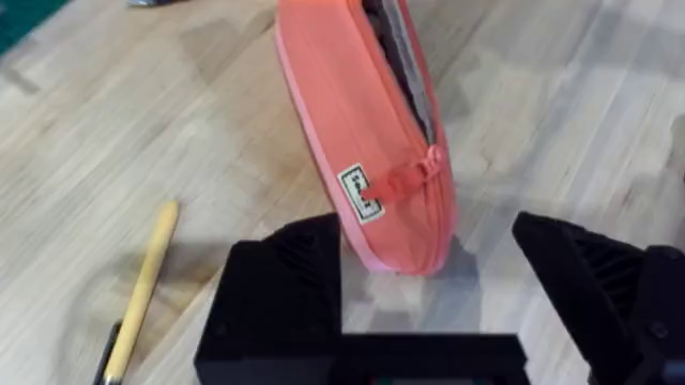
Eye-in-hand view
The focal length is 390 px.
Which one's further back, the tan-yellow pen at pixel <139, 289> or point <556, 77>? Answer: Point <556, 77>
Give the depth of point <443, 258> relative to the camera. Measure in millimeters. Answer: 234 mm
Need depth of the bag at pixel <368, 127> from the camera. Measure in millimeters. Answer: 225 mm
Taking depth into account, what's the distance between the bag at pixel <368, 127> and the tan-yellow pen at pixel <139, 289> (millimeters)? Answer: 171 mm
